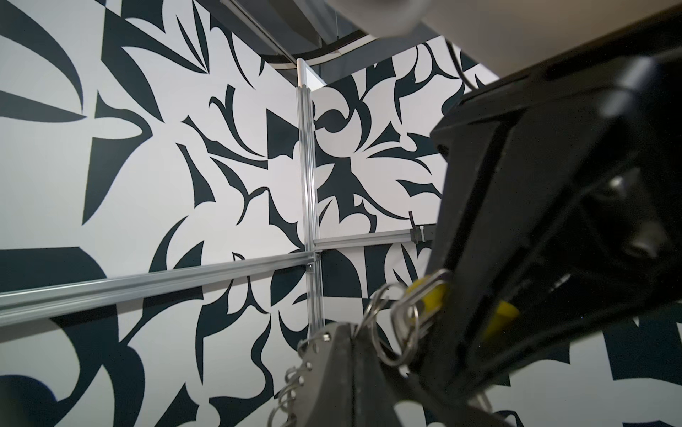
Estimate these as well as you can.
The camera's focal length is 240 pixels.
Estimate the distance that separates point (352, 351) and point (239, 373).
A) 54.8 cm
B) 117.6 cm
A) 54.8 cm
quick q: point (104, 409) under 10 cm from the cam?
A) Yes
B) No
B) No
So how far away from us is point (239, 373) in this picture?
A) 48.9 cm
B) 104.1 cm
A) 48.9 cm
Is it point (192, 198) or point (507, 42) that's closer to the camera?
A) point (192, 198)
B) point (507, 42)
B) point (507, 42)
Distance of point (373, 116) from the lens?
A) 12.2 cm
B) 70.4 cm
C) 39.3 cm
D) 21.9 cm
B) 70.4 cm
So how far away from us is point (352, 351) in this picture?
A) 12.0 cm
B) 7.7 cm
B) 7.7 cm
